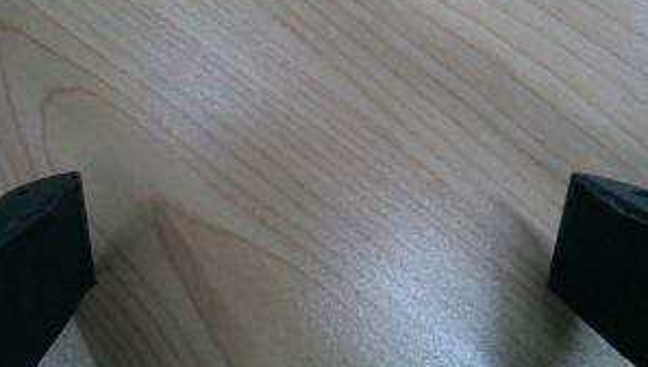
Relative to the camera, is the spot at pixel (1, 207) nearer than the spot at pixel (129, 179)? Format: JSON
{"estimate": true}
Relative to the camera, is the spot at pixel (238, 107) nearer than the spot at pixel (3, 313)? Format: JSON
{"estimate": false}
Relative to the camera, is the spot at pixel (553, 9) nearer than the spot at pixel (144, 226)? Format: JSON
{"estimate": false}
What's the z-distance of the spot at pixel (618, 111) from the camera? In m, please. Format: JSON
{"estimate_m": 0.121}
